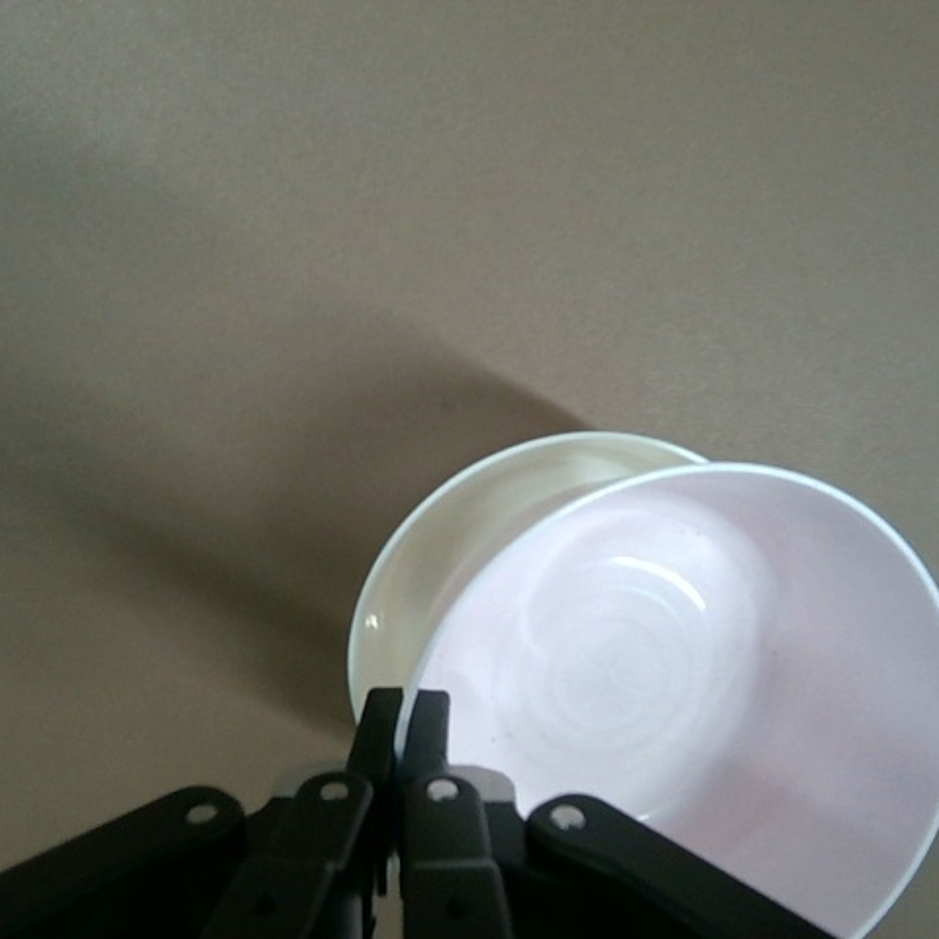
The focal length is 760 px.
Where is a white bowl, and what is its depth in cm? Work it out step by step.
Location: (432, 569)
Opposite edges: (347, 652), (624, 434)
Apparent size = sqrt((624 - 347)**2 + (652 - 434)**2) = 352 px
True size ~ 10.3 cm
Distance = focal length * true size / apparent size = 760 * 10.3 / 352 = 22.2 cm
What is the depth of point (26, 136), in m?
0.189
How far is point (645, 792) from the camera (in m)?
0.183
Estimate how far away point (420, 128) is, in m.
0.200
